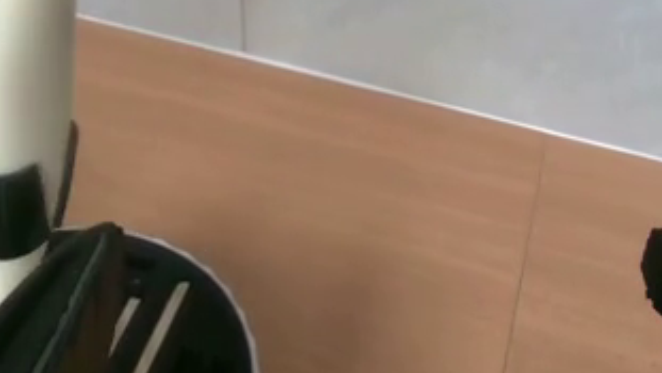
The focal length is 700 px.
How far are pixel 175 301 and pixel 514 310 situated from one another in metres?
0.30

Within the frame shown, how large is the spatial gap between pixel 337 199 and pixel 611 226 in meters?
0.23

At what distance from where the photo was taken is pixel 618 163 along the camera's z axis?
2.079 ft

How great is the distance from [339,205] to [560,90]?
0.22 metres

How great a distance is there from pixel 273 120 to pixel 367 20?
0.12 meters

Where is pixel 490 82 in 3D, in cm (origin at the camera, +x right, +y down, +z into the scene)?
(14.4, -9.2, 63.7)

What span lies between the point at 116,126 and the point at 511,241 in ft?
1.22

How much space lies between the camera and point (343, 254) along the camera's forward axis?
1.800 ft

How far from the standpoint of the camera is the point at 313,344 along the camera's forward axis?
0.48 m

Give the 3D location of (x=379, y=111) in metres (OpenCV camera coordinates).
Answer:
(0.047, -0.069, 0.670)

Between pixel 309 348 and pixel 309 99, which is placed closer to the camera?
pixel 309 348

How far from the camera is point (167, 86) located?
2.303 feet

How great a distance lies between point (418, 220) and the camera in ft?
1.90

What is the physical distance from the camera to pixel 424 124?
657 mm

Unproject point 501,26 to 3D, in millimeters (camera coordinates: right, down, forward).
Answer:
(144, -133, 601)

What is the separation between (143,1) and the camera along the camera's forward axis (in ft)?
2.31

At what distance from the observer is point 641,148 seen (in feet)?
2.08

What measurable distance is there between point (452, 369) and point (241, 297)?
0.16 meters

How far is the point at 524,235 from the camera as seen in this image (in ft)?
1.88
